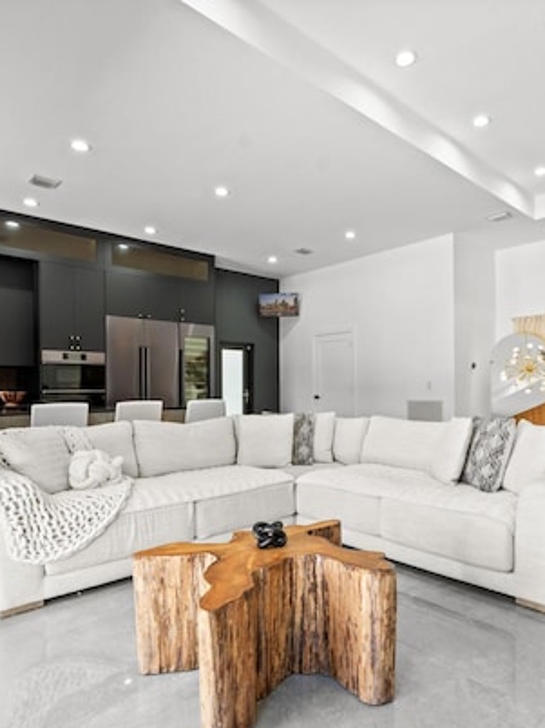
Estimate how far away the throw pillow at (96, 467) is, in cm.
293.9
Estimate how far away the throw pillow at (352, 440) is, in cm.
405.5
